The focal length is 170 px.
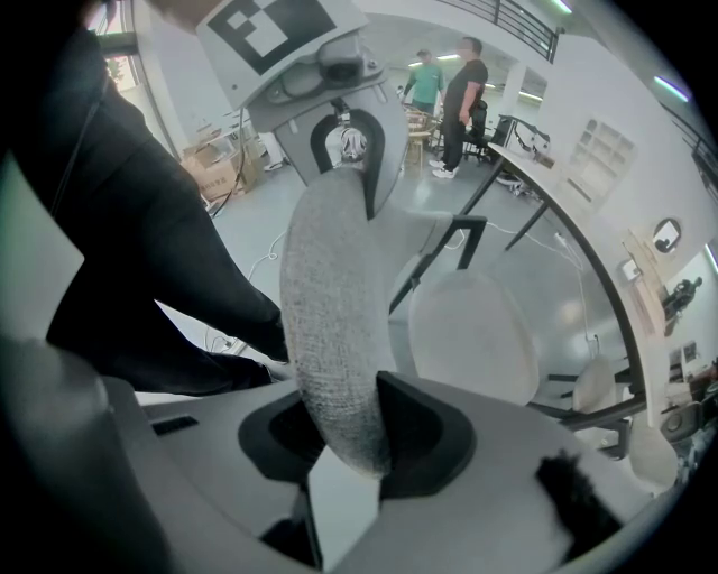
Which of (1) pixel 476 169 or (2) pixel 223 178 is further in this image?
(1) pixel 476 169

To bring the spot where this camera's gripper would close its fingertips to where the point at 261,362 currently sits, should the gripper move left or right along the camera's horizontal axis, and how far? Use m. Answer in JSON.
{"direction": "left", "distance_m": 0.531}

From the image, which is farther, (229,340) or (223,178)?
(223,178)

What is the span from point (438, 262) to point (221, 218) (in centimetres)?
213.0

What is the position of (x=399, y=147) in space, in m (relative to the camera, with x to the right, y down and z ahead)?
(0.030, -0.110, 0.107)

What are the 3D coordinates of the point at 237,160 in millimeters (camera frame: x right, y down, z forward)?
(-1411, -1438, 1362)

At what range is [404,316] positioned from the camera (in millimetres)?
940

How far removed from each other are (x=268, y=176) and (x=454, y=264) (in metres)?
2.425

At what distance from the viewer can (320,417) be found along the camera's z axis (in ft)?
0.240

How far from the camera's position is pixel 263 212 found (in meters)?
1.374

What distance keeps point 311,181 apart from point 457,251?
1.274m

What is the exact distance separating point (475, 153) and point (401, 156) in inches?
151.41

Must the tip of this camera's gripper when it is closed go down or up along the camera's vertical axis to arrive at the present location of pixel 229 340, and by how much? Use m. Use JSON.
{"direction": "down", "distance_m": 0.236}

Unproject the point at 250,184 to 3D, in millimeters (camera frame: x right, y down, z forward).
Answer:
(-1401, -1304, 1686)

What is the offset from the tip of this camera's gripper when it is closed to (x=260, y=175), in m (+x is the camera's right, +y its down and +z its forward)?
(-1.403, -1.621, 1.764)

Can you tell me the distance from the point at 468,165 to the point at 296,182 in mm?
2590

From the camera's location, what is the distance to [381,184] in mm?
129

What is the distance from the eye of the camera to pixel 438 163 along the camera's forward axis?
5.934 feet

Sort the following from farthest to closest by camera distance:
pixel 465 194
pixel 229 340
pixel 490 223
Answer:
pixel 465 194
pixel 490 223
pixel 229 340

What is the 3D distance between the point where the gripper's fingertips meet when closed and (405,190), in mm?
1856

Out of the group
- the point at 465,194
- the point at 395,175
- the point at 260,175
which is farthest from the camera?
the point at 260,175

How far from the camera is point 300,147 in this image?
10.5cm

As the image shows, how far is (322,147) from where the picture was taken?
0.113 m

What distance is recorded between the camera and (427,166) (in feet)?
6.167

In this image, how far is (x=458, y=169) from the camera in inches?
75.12

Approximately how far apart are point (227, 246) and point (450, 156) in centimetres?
250.2

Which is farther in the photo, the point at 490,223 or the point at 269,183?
the point at 269,183
